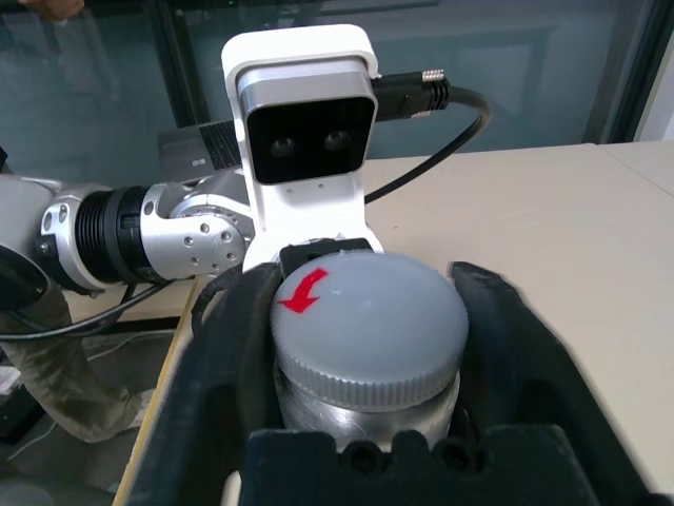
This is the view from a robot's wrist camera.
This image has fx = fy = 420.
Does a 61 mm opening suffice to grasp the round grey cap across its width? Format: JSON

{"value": true}

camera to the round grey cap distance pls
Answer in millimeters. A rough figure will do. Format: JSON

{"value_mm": 96}

